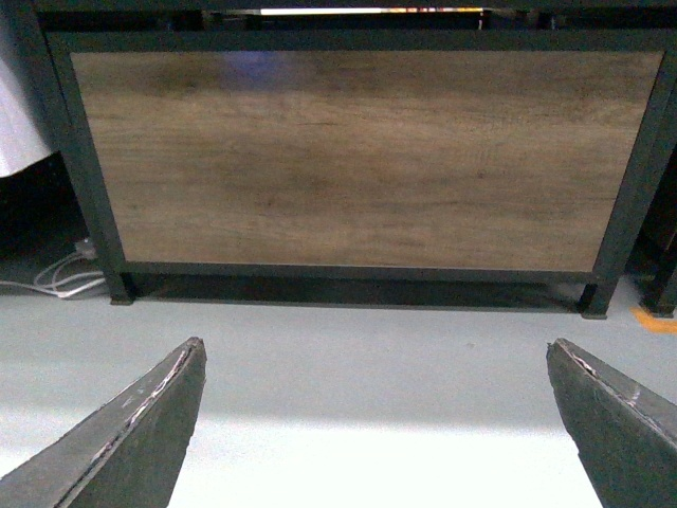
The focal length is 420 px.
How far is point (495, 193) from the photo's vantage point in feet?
2.50

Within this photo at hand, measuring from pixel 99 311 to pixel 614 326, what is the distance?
1.09 meters

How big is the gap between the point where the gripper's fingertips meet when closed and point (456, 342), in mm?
773

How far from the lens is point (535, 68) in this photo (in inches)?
25.77

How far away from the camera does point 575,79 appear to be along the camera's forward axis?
2.166 ft

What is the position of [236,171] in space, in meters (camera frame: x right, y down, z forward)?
(-0.186, -0.158, 0.764)

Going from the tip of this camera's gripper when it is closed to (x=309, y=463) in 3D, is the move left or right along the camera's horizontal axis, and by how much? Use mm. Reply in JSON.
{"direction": "left", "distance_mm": 52}

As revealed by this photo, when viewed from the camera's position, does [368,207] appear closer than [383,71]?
No

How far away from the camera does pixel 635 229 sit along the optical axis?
0.79 meters

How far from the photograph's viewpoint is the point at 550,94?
67.3 centimetres

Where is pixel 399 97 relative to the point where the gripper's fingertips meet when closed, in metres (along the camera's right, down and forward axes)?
(0.091, -0.285, 0.583)

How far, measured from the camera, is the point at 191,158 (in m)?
0.76

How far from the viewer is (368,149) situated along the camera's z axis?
731mm

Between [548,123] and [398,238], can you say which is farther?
[398,238]

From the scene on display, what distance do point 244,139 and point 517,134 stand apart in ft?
1.53

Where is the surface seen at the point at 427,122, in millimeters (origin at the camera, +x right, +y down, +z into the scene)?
(149, -228, 701)

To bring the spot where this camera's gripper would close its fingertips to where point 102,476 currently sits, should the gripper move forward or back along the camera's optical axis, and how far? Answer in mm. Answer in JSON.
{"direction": "back", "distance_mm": 37}

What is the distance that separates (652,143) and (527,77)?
0.830 ft

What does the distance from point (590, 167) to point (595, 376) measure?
2.545 feet

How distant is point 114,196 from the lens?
80.5 centimetres

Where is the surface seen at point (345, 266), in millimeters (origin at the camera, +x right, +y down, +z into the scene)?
(14, 15, 863)

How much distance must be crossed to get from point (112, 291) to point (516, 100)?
89.8cm

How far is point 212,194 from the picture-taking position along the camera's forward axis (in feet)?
2.59

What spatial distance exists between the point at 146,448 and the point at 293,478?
0.60 meters

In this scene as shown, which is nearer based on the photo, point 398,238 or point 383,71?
point 383,71
